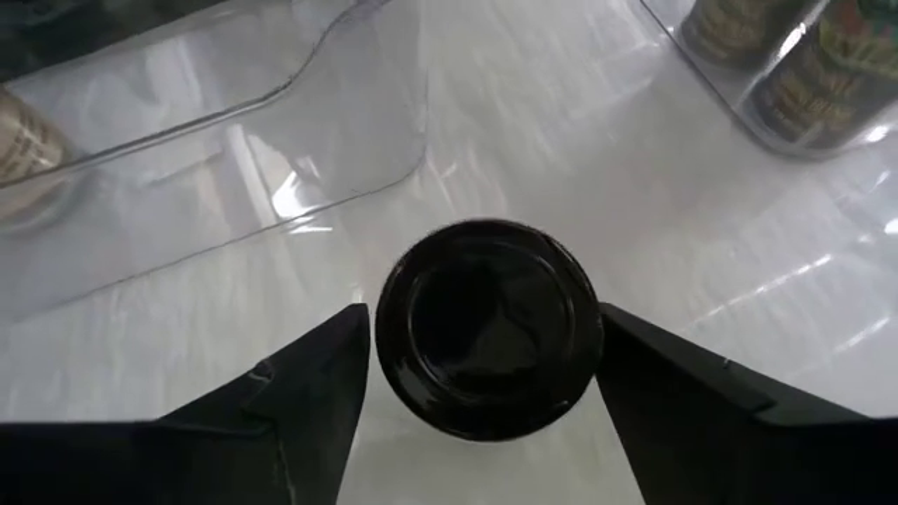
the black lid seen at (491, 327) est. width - 1.7 inches.
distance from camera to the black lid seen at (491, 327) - 3.5 inches.
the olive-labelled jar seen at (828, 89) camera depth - 7.2 inches.
